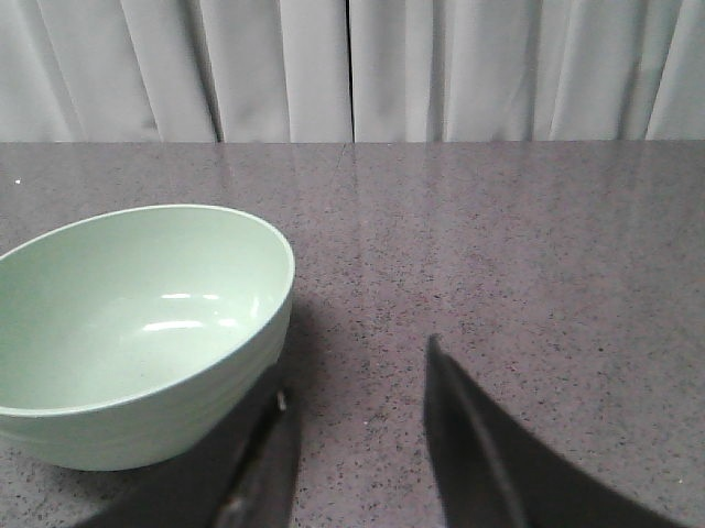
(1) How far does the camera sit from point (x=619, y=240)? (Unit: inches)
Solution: 20.1 inches
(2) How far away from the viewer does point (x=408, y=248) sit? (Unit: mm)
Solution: 520 millimetres
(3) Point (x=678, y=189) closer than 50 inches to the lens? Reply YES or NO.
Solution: YES
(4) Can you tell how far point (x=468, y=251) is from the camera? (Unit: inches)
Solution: 20.0 inches
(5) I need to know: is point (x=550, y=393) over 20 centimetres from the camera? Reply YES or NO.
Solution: YES
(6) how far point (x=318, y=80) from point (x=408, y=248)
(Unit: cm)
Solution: 32.2 centimetres
